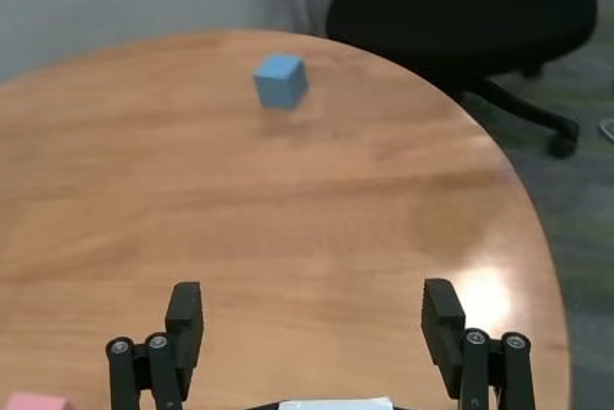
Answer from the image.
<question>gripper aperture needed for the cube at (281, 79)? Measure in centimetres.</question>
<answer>4.1cm</answer>
